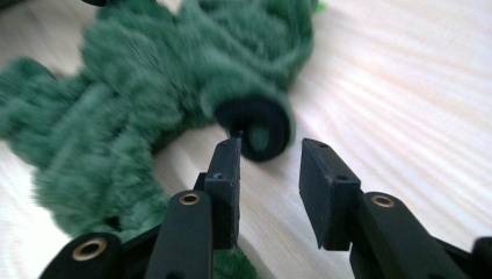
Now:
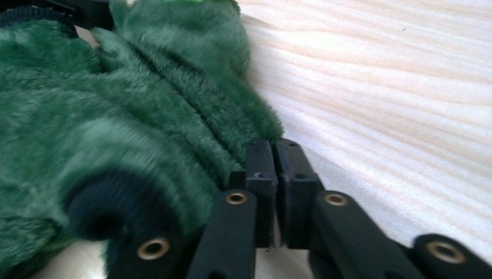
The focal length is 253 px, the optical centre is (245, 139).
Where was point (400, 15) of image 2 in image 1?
[449, 28]
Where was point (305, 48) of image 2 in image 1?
[375, 37]
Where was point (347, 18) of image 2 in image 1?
[408, 22]
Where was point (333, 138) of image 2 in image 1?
[394, 101]
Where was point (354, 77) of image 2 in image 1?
[411, 64]
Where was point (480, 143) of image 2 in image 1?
out of view
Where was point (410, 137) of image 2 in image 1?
[448, 108]
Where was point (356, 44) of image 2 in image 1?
[414, 42]
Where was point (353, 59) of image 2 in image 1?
[411, 52]
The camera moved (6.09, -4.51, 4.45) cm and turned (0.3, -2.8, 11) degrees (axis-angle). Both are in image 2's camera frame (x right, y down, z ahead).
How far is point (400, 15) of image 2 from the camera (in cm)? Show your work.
In image 1: (449, 28)
Lens distortion: small
With the camera's turn undone = (449, 28) rotated by (-0.3, 2.8, -11) degrees = (443, -14)
Parallax in x = 443 − 400 = 43 px
Pixels from centre = 443 − 245 = 198 px
Depth = (focal length × move right − pixels from centre × move ahead) ÷ parallax = (253 × 6.09 − 198 × 4.45) ÷ 43 = (1540.77 − 881.1) ÷ 43 = 659.67 ÷ 43 = 15.3 cm
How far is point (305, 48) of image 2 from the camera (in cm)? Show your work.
In image 1: (375, 37)
Lens distortion: small
With the camera's turn undone = (375, 37) rotated by (-0.3, 2.8, -11) degrees = (368, 11)
Parallax in x = 368 − 305 = 63 px
Pixels from centre = 368 − 245 = 123 px
Depth = (focal length × move right − pixels from centre × move ahead) ÷ parallax = (253 × 6.09 − 123 × 4.45) ÷ 63 = (1540.77 − 547.35) ÷ 63 = 993.42 ÷ 63 = 15.8 cm
